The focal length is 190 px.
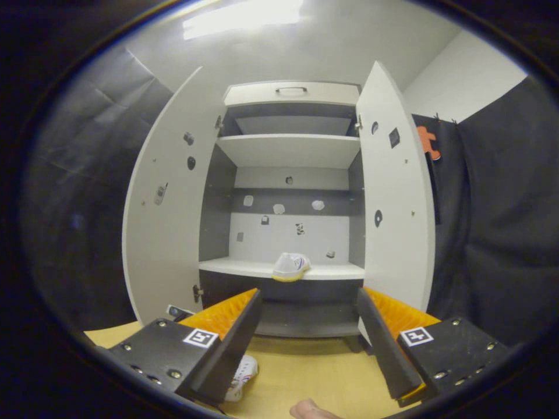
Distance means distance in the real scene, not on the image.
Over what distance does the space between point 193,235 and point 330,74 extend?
238.0 cm

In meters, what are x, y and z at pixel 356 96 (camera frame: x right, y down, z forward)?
(0.262, -0.486, 0.530)

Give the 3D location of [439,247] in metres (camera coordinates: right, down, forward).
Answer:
(0.836, 0.230, 0.693)

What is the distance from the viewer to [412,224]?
224 mm

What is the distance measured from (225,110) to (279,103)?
0.20 m

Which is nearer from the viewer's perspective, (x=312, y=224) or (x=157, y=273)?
(x=157, y=273)

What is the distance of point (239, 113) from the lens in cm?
63.5

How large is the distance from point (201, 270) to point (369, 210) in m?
0.50

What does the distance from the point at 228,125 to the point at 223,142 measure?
11.1 centimetres

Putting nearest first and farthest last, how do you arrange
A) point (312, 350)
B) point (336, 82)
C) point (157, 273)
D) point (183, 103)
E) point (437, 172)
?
point (157, 273) → point (183, 103) → point (312, 350) → point (336, 82) → point (437, 172)

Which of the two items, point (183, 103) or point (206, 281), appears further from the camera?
point (206, 281)

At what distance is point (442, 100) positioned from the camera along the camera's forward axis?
0.83 meters

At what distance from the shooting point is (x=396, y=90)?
235mm

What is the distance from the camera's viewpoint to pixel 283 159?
28.91 inches

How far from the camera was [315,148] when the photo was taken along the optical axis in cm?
60.6

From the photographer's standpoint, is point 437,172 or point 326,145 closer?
point 326,145

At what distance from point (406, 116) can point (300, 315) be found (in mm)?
647

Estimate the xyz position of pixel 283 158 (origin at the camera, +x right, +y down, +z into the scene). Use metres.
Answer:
(0.011, -0.231, 0.722)

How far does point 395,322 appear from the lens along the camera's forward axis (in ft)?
0.25

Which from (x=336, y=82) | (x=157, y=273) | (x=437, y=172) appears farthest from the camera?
(x=437, y=172)

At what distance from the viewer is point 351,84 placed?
21.62 inches

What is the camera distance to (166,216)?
0.35m

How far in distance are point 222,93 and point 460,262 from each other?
4.900ft
